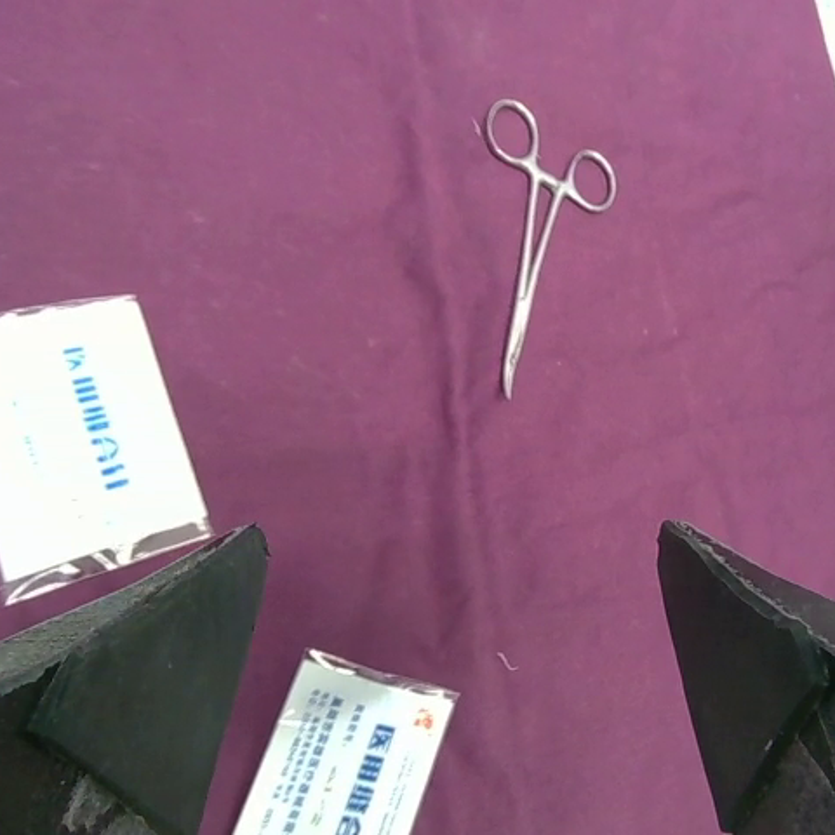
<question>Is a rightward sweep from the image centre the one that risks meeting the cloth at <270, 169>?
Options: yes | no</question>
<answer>no</answer>
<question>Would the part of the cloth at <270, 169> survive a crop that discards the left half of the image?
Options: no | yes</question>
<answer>no</answer>
